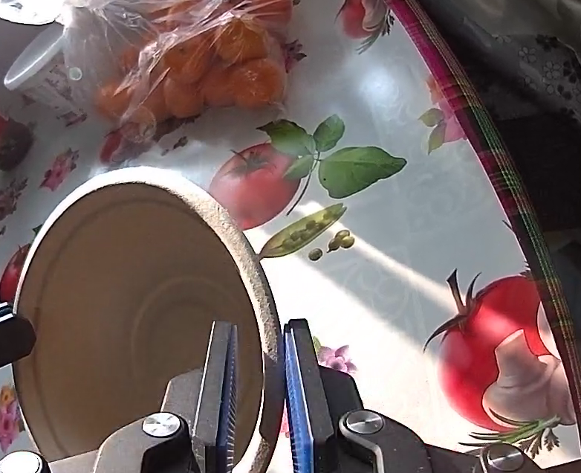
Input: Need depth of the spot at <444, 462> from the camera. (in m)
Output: 0.074 m, roughly.
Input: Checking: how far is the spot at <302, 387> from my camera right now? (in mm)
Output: 94 mm or so.
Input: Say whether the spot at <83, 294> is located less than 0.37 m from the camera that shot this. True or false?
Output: True
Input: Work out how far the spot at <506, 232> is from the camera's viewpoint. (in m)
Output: It's 0.192 m away.
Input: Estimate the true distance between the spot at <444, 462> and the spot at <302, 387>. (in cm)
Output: Straight line: 3.4 cm.
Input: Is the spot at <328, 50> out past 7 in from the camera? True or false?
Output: True
